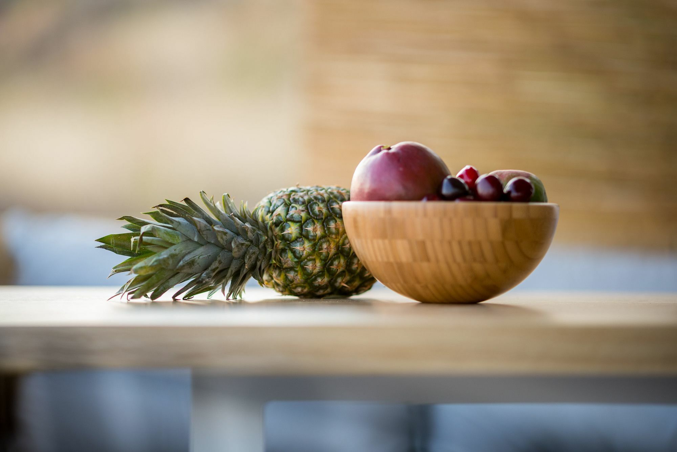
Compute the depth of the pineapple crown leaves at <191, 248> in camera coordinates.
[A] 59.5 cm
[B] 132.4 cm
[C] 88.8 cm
C
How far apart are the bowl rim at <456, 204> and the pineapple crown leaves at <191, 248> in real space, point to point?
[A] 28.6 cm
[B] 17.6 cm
A
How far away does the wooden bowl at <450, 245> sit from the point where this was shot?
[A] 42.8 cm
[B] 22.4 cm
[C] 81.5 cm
C
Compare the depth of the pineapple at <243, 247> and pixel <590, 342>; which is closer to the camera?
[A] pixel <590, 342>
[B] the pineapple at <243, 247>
A
